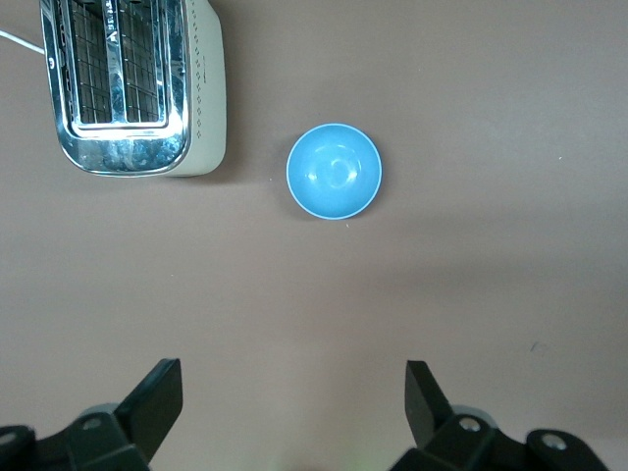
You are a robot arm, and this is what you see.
[request] Camera-to-spot at pixel [416, 28] range, in centimetres? Round it.
[reply] 56 centimetres.
[request] depth of the spot at pixel [62, 175]
In centimetres, please. Round it.
[reply] 60 centimetres.
[request] Depth reading at the spot at pixel [15, 268], in centimetres? Round it.
[reply] 63 centimetres.
